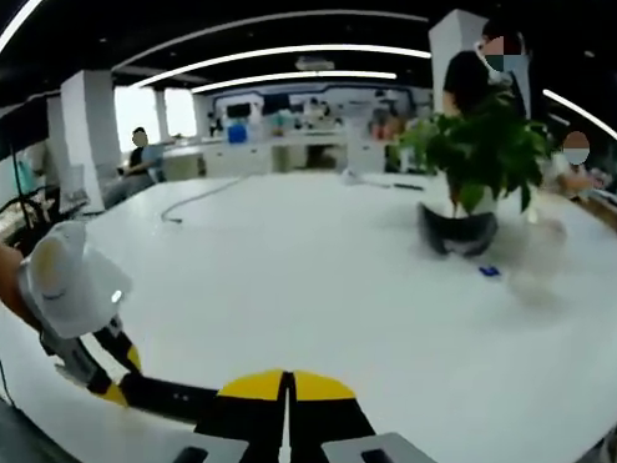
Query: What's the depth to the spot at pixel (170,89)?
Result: About 4.13 m.
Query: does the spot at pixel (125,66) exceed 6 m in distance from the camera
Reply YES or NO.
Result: NO.
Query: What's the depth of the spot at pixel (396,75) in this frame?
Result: About 4.09 m.
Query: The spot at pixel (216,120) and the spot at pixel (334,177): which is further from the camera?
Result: The spot at pixel (216,120).
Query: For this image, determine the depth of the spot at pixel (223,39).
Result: About 3.10 m.
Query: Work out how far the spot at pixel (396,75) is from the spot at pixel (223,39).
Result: About 3.06 m.
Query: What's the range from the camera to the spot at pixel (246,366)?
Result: About 0.26 m.
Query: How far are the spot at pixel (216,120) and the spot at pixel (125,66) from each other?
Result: About 2.14 m.
